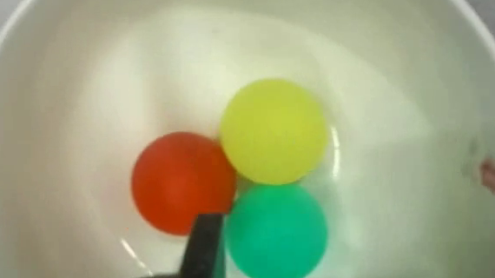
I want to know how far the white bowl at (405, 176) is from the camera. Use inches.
9.9 inches.

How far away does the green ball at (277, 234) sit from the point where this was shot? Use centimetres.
23.7 centimetres.

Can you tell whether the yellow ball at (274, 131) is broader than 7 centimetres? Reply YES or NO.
NO.

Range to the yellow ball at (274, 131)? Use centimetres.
22.7 centimetres.

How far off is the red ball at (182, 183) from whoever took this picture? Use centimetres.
22.8 centimetres.

